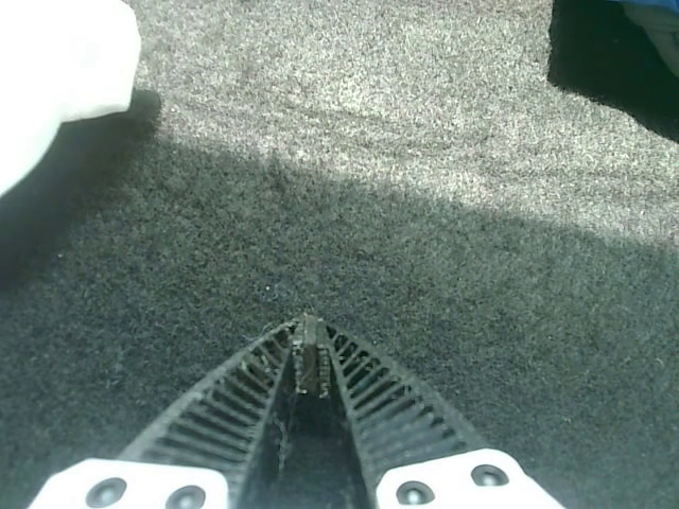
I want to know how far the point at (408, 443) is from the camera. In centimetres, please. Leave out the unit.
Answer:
8.7
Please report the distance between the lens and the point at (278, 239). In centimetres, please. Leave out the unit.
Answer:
14.5
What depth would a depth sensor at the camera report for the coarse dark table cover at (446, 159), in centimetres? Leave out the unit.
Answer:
15.2
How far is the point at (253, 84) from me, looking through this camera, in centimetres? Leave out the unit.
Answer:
15.7
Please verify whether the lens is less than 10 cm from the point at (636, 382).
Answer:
No
